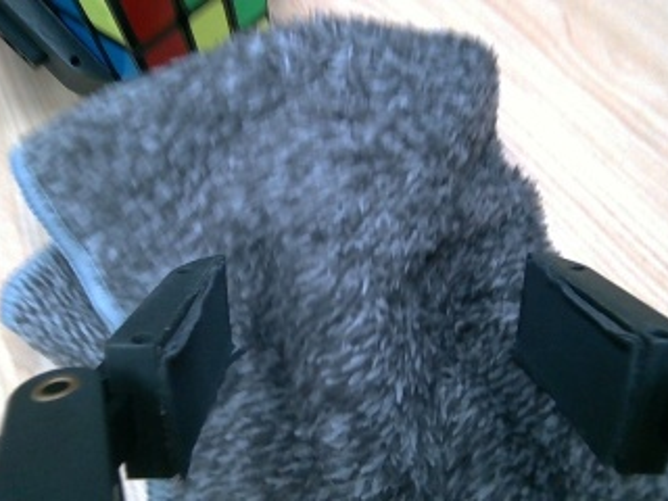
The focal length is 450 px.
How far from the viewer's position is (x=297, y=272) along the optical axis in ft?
0.331

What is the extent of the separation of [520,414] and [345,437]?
0.037 metres

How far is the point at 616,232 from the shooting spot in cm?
14.6

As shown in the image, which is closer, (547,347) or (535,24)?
(547,347)

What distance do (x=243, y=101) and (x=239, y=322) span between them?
0.069 metres

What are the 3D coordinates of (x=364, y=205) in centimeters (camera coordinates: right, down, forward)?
(0.7, -1.1, 10.8)

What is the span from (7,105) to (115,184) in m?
0.093

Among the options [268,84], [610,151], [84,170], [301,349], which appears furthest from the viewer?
[610,151]

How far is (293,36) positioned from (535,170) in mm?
93

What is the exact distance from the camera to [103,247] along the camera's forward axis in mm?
107

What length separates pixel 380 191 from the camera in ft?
0.364

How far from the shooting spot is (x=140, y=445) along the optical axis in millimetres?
65

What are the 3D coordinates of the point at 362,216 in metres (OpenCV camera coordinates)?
(0.007, -0.008, 0.106)

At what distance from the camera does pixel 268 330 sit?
0.099 m

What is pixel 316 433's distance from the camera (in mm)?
89

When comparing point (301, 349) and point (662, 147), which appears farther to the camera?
point (662, 147)

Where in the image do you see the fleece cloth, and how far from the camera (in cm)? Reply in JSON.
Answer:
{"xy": [332, 188], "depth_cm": 11.3}

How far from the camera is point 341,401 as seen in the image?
3.64 inches
